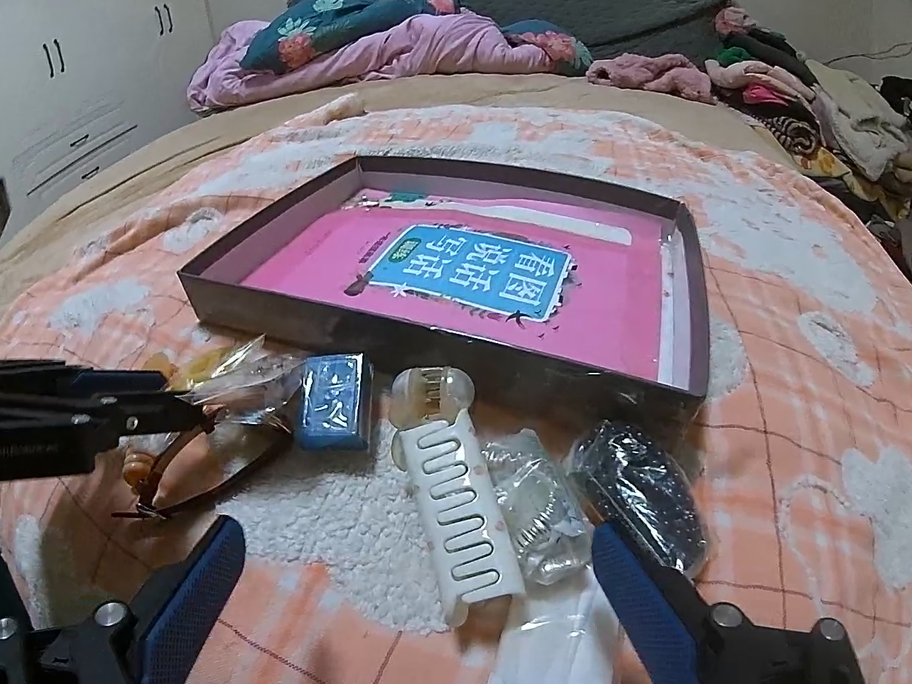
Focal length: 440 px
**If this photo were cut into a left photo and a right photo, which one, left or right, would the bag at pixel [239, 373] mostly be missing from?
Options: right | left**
right

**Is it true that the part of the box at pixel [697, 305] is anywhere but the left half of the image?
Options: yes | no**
yes

